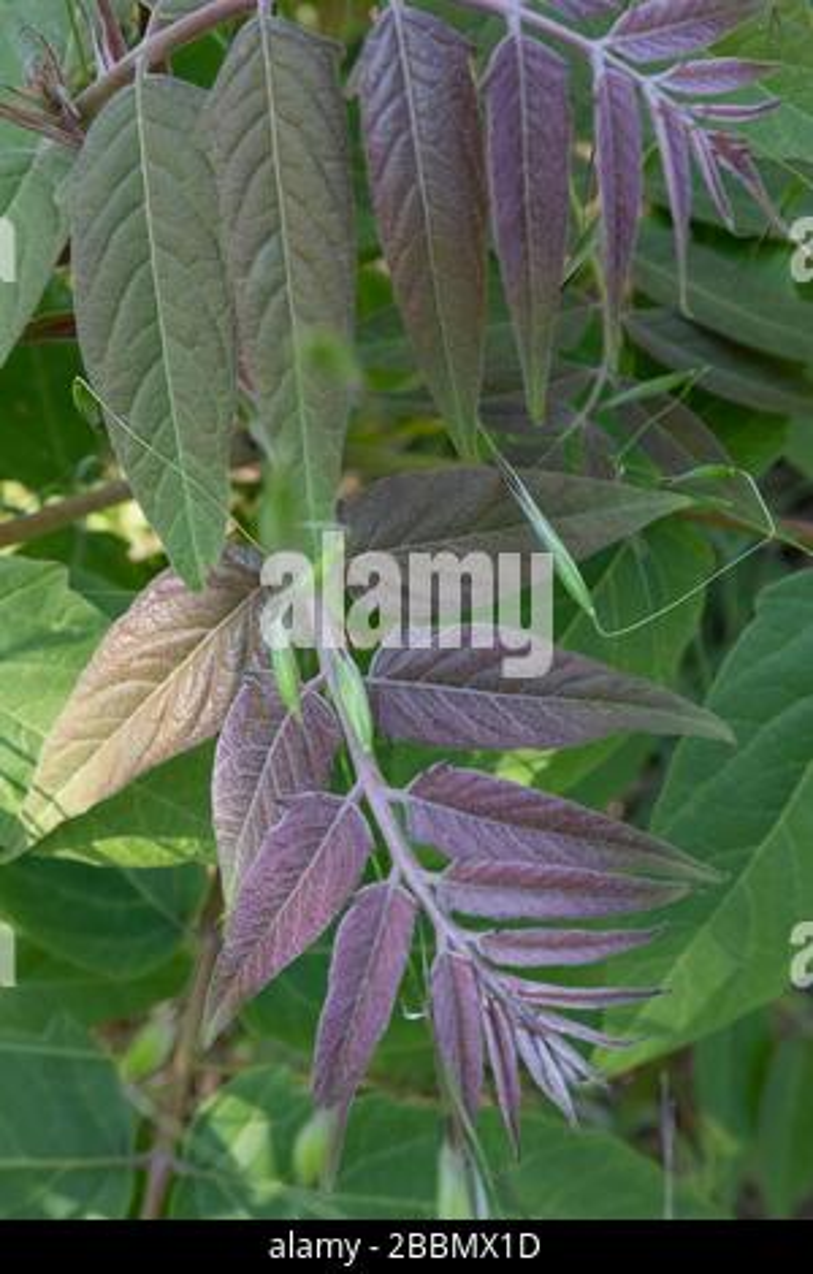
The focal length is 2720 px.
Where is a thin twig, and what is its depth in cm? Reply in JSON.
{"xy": [182, 1066], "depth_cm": 53.7}
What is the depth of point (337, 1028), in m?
0.363
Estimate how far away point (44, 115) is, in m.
0.402
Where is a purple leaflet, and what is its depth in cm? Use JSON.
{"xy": [529, 193], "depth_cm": 36.8}
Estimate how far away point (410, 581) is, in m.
0.404
